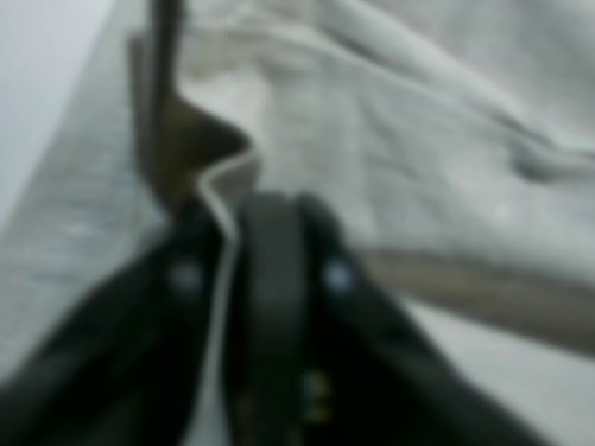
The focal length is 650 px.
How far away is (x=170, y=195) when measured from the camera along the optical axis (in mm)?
116

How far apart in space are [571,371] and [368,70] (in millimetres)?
81

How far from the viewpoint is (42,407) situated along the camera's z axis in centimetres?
6.8

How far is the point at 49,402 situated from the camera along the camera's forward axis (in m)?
0.069

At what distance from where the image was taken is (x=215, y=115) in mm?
118

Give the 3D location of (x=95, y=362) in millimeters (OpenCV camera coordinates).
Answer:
(-25, 17, 78)

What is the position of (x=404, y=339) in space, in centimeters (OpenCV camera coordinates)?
(1.4, 1.6, 8.7)

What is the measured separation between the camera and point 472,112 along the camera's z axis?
0.451 feet

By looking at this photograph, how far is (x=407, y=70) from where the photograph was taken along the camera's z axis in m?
0.133

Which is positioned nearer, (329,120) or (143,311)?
(143,311)

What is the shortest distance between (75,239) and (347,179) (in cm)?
5.3

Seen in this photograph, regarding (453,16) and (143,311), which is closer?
(143,311)

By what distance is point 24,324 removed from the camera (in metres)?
0.109

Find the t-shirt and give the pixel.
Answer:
(538, 199)

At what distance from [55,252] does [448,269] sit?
0.252 ft

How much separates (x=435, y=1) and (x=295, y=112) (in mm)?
39

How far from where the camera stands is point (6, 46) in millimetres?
114
